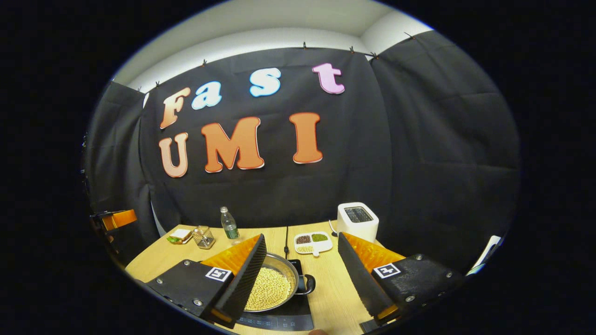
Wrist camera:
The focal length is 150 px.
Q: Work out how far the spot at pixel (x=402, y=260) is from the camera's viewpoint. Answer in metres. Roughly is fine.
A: 0.06 metres
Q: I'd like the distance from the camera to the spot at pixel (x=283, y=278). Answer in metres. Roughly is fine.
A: 0.31 metres
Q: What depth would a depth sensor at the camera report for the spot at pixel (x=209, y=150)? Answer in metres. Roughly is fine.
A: 0.76 metres
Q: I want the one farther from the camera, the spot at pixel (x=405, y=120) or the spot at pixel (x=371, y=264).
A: the spot at pixel (x=405, y=120)
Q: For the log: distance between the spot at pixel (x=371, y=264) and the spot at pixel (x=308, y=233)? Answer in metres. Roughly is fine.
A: 0.64 metres
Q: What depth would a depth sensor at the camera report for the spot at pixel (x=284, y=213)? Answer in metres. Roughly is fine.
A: 0.84 metres
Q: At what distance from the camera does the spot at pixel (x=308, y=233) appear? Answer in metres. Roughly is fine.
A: 0.66 metres
